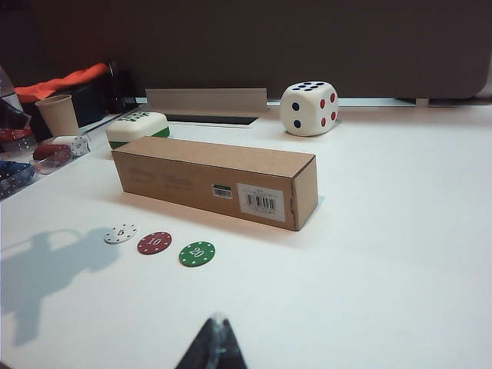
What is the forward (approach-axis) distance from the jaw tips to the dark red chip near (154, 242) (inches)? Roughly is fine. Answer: 10 inches in the pointing direction.
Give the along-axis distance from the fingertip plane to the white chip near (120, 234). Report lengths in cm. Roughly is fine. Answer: Looks like 27 centimetres.
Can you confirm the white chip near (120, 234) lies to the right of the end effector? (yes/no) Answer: No
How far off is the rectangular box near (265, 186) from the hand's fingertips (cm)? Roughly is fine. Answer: Something like 29 centimetres.
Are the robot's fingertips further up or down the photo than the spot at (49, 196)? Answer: The robot's fingertips are further down in the photo.
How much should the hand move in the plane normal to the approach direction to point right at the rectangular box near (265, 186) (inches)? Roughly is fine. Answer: It's 1 inch to the right and 5 inches down.
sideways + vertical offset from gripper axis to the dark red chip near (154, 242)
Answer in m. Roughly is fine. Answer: The in-plane displacement from the gripper axis to the dark red chip near (154, 242) amounts to 0.11 metres to the left and 0.19 metres down.
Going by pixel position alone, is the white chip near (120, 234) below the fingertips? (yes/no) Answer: No.
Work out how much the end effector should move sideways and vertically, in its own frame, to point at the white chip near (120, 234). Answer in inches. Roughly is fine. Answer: In the gripper's own frame, pointing the fingers straight at the white chip near (120, 234) calls for a shift of 6 inches to the left and 8 inches down.
